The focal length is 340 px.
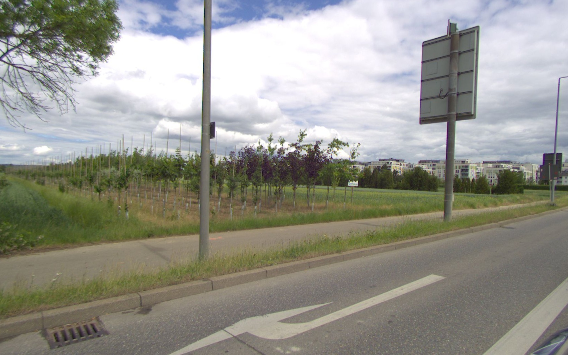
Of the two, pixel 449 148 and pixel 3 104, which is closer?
pixel 3 104

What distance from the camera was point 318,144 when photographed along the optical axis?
80.3ft

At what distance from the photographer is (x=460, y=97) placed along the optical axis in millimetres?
14151

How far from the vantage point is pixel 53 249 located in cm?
871

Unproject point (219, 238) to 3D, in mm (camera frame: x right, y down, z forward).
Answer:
(-2197, 1995, 11487)

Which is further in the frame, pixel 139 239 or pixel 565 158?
pixel 565 158

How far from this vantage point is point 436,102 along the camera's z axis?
14.8 meters

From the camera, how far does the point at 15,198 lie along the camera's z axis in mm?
20127

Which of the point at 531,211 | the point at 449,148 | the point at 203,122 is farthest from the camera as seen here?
the point at 531,211

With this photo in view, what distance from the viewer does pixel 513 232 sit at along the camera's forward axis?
37.7ft

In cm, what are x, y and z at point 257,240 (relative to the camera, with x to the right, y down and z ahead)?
(-90, 201, 1139)

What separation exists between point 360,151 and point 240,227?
559 inches

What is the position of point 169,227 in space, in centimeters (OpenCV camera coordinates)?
(-424, 179, 1240)

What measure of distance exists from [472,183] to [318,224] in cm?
7089

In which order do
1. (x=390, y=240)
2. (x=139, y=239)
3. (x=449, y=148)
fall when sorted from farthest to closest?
(x=449, y=148)
(x=139, y=239)
(x=390, y=240)

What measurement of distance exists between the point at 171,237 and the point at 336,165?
54.7 feet

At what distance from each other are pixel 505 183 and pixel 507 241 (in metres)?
62.3

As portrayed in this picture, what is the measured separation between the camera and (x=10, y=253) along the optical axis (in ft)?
26.3

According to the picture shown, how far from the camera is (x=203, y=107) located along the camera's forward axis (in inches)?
248

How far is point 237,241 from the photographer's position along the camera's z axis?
36.0 feet

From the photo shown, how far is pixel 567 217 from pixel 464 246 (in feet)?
41.1

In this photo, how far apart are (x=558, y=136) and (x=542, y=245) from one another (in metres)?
25.6

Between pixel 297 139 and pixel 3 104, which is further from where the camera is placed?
pixel 297 139
